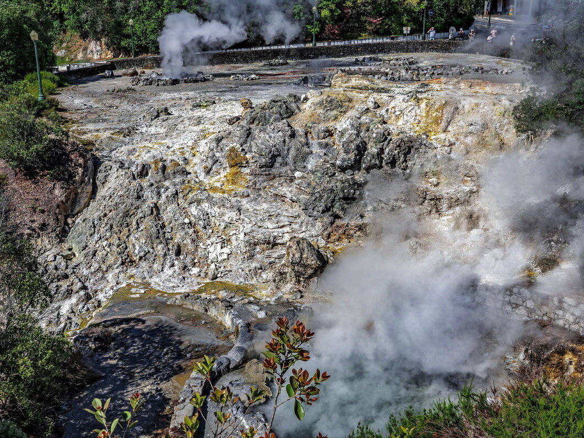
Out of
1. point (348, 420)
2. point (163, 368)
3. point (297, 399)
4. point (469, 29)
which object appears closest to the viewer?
point (297, 399)

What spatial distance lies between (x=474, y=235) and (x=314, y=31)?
2037cm

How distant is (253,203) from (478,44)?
624 inches

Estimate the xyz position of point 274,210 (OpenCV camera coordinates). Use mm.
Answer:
(-407, -194, 11886)

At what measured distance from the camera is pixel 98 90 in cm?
1978

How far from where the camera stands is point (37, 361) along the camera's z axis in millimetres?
6874

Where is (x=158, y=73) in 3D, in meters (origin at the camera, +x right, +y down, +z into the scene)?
(-6.05, -6.59, 22.82)

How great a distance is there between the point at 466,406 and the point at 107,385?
5537 millimetres

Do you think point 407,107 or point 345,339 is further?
point 407,107

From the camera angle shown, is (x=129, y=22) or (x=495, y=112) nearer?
(x=495, y=112)

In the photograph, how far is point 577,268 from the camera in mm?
9263

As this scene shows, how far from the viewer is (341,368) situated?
7.97 metres

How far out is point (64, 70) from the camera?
24.0 metres

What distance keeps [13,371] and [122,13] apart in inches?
1106

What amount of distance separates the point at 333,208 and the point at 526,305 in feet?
15.7

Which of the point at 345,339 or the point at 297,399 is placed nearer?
the point at 297,399

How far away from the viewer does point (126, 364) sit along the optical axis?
8707 millimetres

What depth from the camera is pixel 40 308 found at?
976cm

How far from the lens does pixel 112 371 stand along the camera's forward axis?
8.55 m

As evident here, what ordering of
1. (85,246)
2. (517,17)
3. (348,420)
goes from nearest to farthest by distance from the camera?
(348,420), (85,246), (517,17)

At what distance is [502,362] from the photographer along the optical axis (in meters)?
7.83

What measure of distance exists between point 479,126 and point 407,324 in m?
5.71

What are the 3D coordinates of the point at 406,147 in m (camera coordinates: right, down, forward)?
(2.77, -1.74, 12.19)
